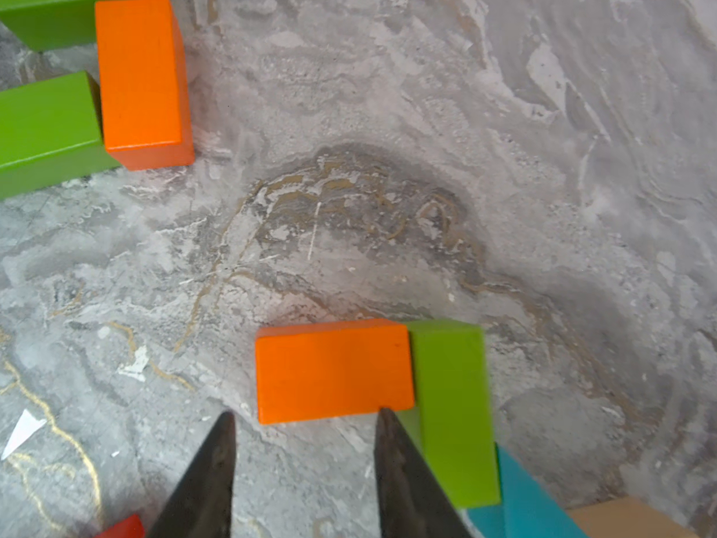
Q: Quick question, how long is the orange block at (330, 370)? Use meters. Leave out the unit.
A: 0.060
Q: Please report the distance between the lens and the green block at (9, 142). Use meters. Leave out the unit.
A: 0.146
